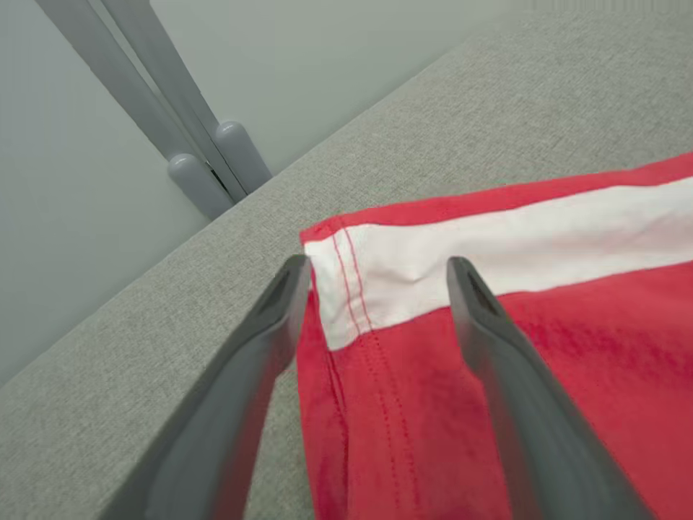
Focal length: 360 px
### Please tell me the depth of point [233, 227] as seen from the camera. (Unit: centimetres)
Somewhere near 19.3 cm.

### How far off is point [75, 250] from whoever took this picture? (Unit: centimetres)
Somewhere near 41.4 cm.

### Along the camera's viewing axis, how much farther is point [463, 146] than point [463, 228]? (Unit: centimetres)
Approximately 3.3 cm.

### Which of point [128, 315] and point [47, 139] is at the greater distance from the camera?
Point [47, 139], I'd say.

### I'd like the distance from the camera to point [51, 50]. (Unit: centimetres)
Maybe 29.4 cm.

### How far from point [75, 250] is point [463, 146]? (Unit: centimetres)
Somewhere around 44.2 cm.

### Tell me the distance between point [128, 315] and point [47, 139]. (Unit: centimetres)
Estimated: 27.5 cm.

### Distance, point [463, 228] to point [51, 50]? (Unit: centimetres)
Straight line: 37.2 cm.

